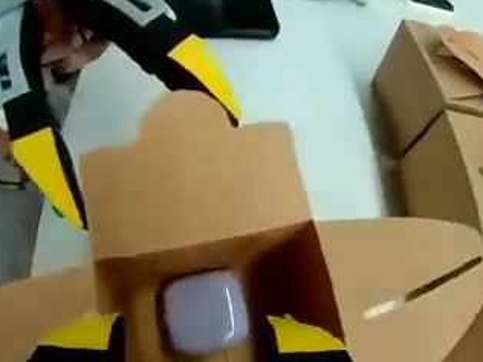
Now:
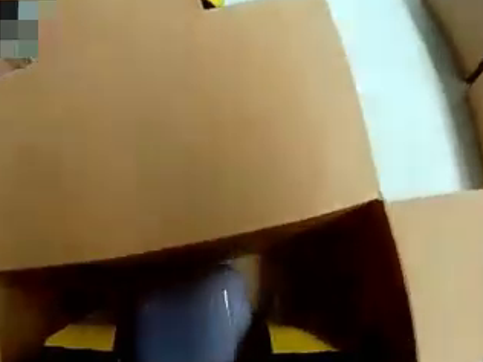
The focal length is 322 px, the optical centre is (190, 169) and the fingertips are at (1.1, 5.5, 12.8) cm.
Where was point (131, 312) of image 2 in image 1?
[158, 300]
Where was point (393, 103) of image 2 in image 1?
[337, 173]
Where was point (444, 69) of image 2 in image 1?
[379, 149]
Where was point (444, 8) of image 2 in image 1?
[389, 99]
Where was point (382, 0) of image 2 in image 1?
[341, 92]
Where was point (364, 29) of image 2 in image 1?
[323, 117]
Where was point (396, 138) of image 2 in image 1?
[336, 198]
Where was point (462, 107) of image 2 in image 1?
[389, 178]
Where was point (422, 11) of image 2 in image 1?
[372, 101]
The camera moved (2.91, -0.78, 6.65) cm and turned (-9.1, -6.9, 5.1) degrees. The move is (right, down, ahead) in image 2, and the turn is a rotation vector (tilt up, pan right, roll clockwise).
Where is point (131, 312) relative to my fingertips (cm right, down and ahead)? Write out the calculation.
In image 1: (158, 300)
Lens distortion: large, but it mostly cancels out here
Without the rotation = (158, 300) rotated by (9.1, 6.9, -5.1) degrees = (206, 244)
Parallax in x = 206 - 131 = 75 px
Pixels from centre = 206 - 190 = 16 px
Depth = (focal length * move right - pixels from centre * move ahead) / parallax = (322 * 2.91 - 16 * 6.65) / 75 = (937.02 - 106.4) / 75 = 830.62 / 75 = 11.1 cm
Right of the camera ≈ -2.2 cm
Down from the camera ≈ 5.4 cm
From the fingertips = (right, down, depth) - fingertips = (-2.2, 5.4, 11.1) - (1.1, 5.5, 12.8) = (-3.3, -0.1, -1.7) cm
Between the fingers? maybe
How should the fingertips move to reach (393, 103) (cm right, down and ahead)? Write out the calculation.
In image 1: (337, 173)
Lens distortion: too large to triangulate
Depth ≈ 14.9 cm
Right of the camera ≈ 11.1 cm
Down from the camera ≈ -3.6 cm
From the fingertips = (right, down, depth) - fingertips = (11.1, -3.6, 14.9) - (1.1, 5.5, 12.8) = (10.0, -9.1, 2.1) cm
Between the fingers? no
